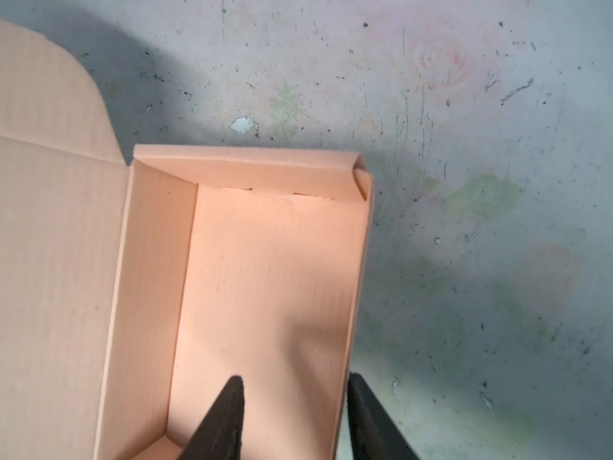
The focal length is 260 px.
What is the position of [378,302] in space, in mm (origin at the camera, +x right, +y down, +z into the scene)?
(46, 44, 168)

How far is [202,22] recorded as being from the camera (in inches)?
6.89

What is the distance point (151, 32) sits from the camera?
0.171 metres

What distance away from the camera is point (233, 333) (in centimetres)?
13.3

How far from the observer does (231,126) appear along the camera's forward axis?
0.170 metres

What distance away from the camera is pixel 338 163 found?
0.083 metres

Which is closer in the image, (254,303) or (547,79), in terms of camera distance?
(254,303)

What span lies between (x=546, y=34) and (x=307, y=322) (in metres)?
0.250

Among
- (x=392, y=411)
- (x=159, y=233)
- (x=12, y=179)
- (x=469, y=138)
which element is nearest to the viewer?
(x=12, y=179)

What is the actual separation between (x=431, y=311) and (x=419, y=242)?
4.2 cm

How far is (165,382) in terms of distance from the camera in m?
0.140

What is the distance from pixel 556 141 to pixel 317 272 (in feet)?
0.640

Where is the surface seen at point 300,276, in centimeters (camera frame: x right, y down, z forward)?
(-0.3, 2.1, 12.3)

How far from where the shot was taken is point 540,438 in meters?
0.170

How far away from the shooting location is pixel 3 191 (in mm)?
91

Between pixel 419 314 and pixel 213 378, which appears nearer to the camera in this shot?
pixel 213 378

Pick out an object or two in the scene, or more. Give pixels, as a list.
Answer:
- wall (358, 278)

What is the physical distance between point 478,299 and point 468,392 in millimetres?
56
